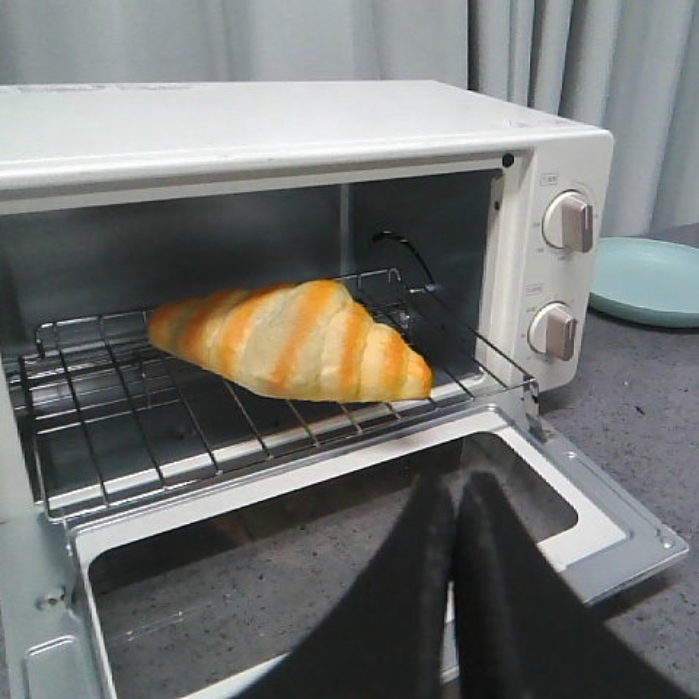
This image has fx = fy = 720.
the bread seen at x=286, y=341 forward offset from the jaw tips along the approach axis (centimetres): 24
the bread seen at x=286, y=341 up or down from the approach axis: down
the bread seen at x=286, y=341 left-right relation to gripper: left
